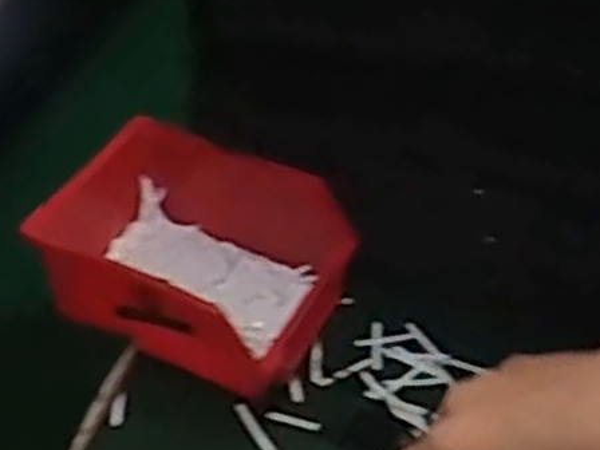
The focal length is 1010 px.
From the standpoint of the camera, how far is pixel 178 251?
585mm

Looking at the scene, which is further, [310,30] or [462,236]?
[462,236]

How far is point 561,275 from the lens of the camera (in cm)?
53.8

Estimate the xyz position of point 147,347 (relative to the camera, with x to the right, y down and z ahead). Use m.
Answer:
(-0.078, 0.063, 0.532)

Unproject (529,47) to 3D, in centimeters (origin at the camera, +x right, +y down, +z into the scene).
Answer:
(10.4, -8.0, 45.2)

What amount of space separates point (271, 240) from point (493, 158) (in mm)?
139

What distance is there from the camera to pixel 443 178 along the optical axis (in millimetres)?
520

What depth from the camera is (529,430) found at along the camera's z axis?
369 mm

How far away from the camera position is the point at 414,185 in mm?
528

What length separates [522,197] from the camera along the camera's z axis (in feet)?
1.69

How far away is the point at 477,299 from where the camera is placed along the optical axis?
0.55 m

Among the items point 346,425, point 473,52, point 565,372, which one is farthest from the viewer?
point 346,425

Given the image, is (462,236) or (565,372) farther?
(462,236)

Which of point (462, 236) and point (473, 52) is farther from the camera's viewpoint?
point (462, 236)

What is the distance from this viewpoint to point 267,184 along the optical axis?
1.821 feet

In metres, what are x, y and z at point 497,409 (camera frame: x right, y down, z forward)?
(0.073, 0.067, 0.380)

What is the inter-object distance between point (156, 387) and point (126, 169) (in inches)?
5.13

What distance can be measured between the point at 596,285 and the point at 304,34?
0.668 ft

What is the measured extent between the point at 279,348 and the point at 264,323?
3.4cm

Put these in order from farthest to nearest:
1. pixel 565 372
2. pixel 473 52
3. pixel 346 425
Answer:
pixel 346 425
pixel 473 52
pixel 565 372

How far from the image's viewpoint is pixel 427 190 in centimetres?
52.7

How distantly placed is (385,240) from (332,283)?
36 mm

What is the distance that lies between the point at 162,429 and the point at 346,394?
0.09 metres
